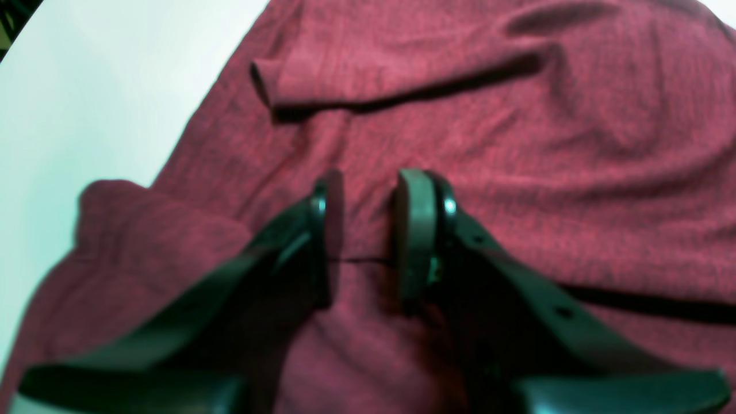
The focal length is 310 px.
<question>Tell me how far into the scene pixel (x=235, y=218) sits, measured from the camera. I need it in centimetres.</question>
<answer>13.3 cm, roughly.</answer>
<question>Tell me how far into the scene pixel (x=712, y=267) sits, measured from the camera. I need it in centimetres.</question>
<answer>11.0 cm, roughly.</answer>
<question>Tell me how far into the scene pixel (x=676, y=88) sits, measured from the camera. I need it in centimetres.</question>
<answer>13.1 cm, roughly.</answer>
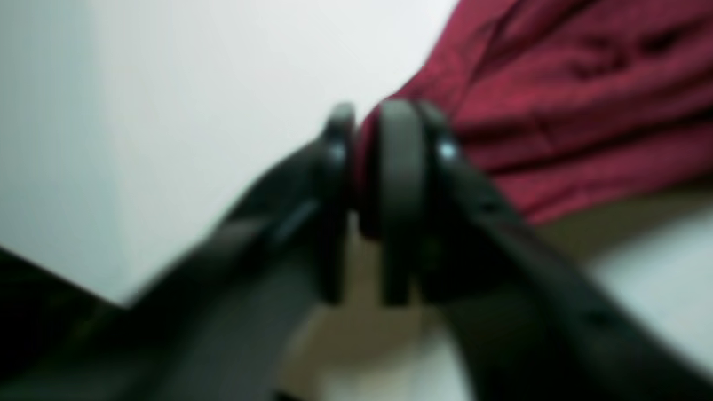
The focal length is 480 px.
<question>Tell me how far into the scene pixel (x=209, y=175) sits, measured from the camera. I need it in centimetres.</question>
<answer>19.4 cm, roughly.</answer>
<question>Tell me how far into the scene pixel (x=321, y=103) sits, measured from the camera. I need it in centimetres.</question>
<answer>19.2 cm, roughly.</answer>
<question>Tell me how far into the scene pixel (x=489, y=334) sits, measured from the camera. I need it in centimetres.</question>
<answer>8.1 cm, roughly.</answer>
